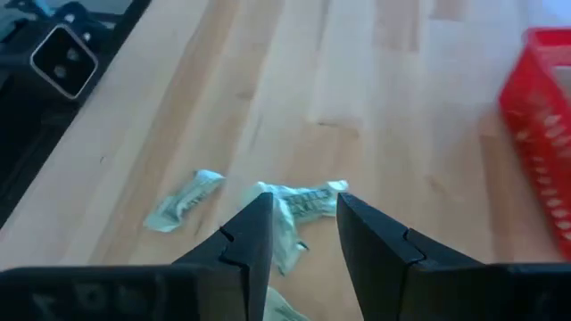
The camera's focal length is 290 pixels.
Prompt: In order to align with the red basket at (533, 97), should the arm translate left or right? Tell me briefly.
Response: The answer is right.

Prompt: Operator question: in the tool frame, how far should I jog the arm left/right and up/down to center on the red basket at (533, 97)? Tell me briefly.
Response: It's 0.147 m right and 0.028 m up.

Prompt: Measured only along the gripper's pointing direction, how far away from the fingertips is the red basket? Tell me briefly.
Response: The red basket: 0.089 m.

